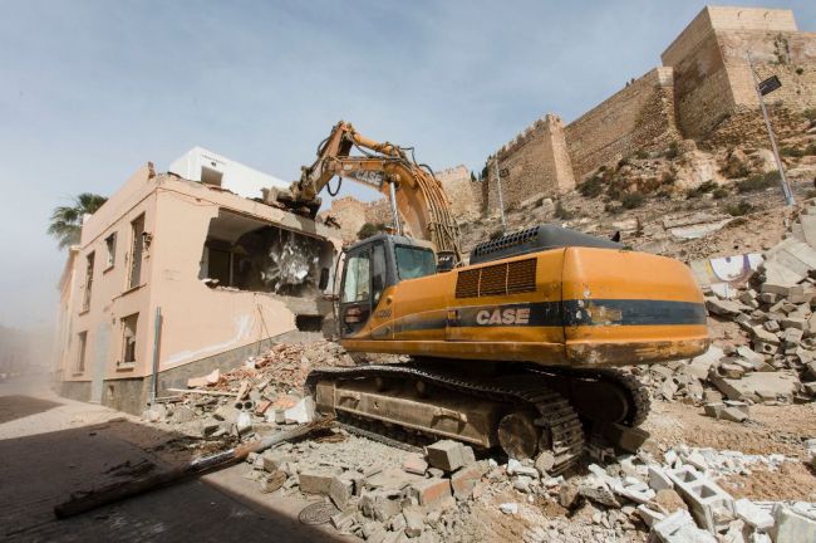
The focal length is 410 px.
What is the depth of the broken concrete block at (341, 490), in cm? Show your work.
Edge pixels: (342, 475), (342, 510)
Real span ≈ 33.6 cm
Span in pixels = 510 - 475 = 35 px
Depth = focal length · real span / span in pixels = 410 · 33.6 / 35 = 393.6 cm
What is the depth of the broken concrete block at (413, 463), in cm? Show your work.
Edge pixels: (402, 465), (428, 465)
Real span ≈ 26.2 cm
Span in pixels = 428 - 402 = 26 px
Depth = focal length · real span / span in pixels = 410 · 26.2 / 26 = 413.2 cm
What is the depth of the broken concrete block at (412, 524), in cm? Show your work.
Edge pixels: (412, 508), (412, 537)
Real span ≈ 24.1 cm
Span in pixels = 537 - 508 = 29 px
Depth = focal length · real span / span in pixels = 410 · 24.1 / 29 = 340.7 cm
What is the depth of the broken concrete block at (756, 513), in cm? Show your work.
Edge pixels: (734, 501), (773, 526)
Real span ≈ 30.9 cm
Span in pixels = √((773 - 734)² + (526 - 501)²) = 46 px
Depth = focal length · real span / span in pixels = 410 · 30.9 / 46 = 275.4 cm
